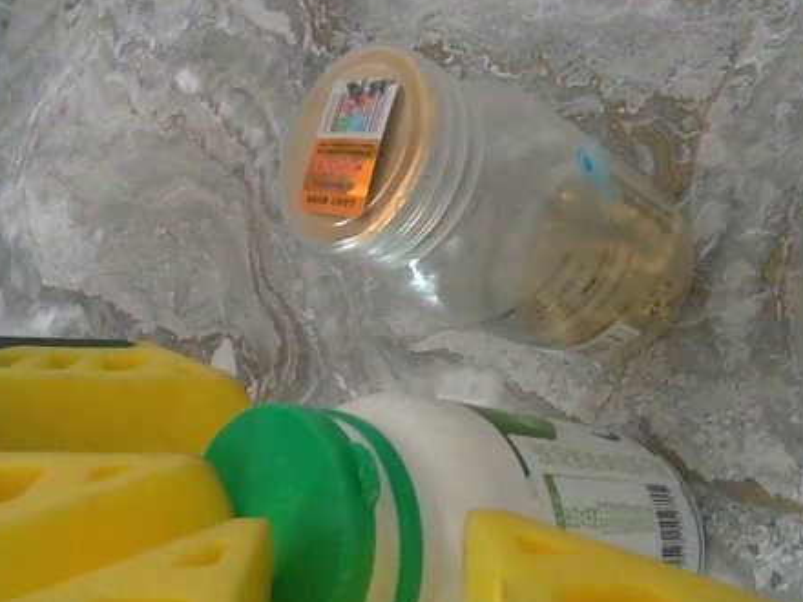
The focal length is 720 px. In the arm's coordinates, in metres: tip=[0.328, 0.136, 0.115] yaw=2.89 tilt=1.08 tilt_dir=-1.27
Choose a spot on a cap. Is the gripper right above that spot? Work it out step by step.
Cap: at (298, 533)
Going straight down, the gripper lands at: (371, 547)
Offset right in the picture: about -0.007 m
Offset up in the picture: about 0.002 m
Picture right, in the arm's axes = (cos(yaw), sin(yaw)) = (cos(2.89), sin(2.89)) = (-0.969, 0.249)
Picture up, in the arm's axes = (-sin(yaw), cos(yaw)) = (-0.249, -0.969)
Move = offset right * picture right + offset up * picture up = -0.007 * (-0.969, 0.249) + 0.002 * (-0.249, -0.969) = (0.006, -0.004) m
New position = tip + move = (0.328, 0.136) + (0.006, -0.004) = (0.334, 0.132) m
Length of the move = sqrt(0.006^2 + (-0.004)^2) = 0.007 m
Lined up (within 0.02 m)? 0.007 < 0.02, so yes
